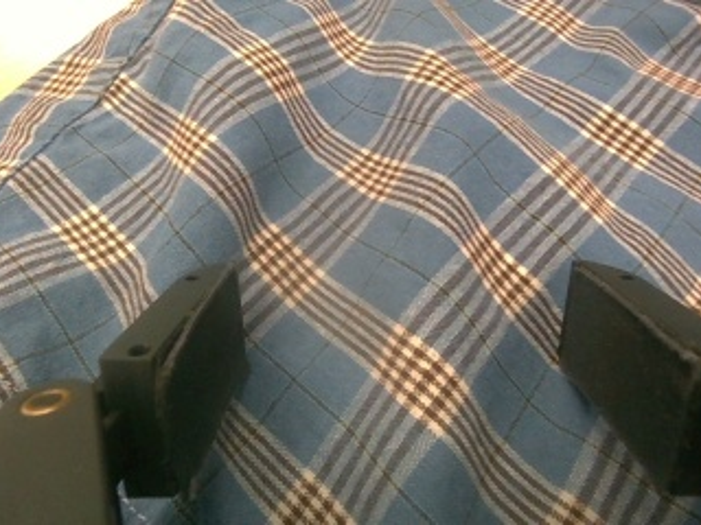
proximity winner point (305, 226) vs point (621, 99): Point (305, 226).
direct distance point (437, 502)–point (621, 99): 5 inches.
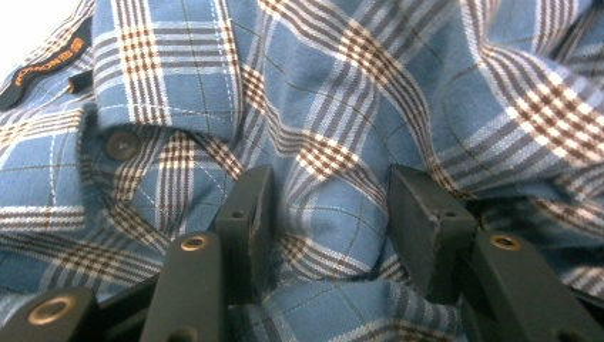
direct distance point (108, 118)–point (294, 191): 3 inches.
